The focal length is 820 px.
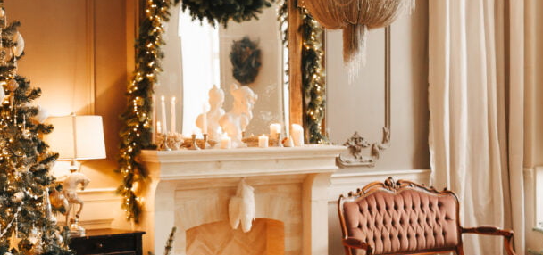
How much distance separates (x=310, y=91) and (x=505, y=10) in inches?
91.4

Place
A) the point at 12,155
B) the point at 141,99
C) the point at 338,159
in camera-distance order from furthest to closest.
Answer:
the point at 338,159
the point at 141,99
the point at 12,155

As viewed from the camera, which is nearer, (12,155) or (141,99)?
(12,155)

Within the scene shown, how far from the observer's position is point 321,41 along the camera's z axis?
21.8ft

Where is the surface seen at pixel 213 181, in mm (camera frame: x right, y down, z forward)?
(-423, 390, 5926)

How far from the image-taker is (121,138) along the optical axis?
5.58 m

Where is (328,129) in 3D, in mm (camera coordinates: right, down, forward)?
(453, 19, 6728)

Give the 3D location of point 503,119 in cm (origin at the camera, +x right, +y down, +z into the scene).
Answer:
(205, -7, 755)

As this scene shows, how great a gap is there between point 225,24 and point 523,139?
3.10 metres

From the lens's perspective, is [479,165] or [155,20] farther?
[479,165]

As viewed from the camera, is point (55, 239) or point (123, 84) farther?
point (123, 84)

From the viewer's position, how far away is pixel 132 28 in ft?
18.6

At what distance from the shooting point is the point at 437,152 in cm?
725

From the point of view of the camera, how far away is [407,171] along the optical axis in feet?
23.6

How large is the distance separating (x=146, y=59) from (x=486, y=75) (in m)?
3.29

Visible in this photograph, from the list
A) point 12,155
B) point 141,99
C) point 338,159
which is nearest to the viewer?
point 12,155

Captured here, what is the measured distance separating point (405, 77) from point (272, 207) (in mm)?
1795

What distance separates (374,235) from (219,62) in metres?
1.84

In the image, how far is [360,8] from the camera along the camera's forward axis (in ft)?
13.6

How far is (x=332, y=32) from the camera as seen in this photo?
265 inches

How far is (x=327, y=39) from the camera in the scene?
6713mm

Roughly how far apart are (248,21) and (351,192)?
5.31 feet

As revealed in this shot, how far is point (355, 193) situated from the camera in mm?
6705
